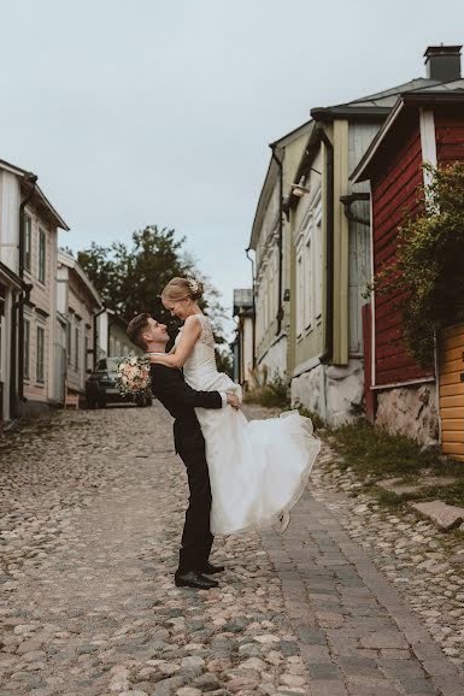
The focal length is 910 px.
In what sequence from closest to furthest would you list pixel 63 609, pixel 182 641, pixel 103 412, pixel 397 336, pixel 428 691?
pixel 428 691 < pixel 182 641 < pixel 63 609 < pixel 397 336 < pixel 103 412

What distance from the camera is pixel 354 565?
6.21 meters

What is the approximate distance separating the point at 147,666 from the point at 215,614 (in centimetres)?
95

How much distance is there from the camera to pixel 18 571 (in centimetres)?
628

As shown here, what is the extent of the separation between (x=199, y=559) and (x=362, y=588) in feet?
3.30

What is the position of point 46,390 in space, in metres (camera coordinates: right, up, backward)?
(-5.24, -1.21, -25.70)

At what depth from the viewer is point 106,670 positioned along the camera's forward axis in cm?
399

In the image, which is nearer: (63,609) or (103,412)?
(63,609)

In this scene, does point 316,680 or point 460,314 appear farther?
point 460,314

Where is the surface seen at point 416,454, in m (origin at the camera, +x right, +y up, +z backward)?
(2.18, -1.26, -10.76)

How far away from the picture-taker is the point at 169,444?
1515 centimetres

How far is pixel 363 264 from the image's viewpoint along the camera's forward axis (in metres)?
15.1

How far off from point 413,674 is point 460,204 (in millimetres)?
6687

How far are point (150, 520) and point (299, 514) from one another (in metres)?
1.38

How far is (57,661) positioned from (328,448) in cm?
891

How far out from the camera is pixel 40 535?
767cm

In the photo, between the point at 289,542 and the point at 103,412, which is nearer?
the point at 289,542

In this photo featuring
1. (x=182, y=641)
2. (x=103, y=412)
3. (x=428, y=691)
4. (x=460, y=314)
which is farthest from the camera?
(x=103, y=412)

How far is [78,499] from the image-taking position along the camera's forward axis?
9.82m

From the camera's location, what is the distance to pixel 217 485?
221 inches

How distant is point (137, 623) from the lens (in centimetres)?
478

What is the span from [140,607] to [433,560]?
2.17m

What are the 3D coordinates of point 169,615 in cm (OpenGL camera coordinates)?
(-34, -145, -491)
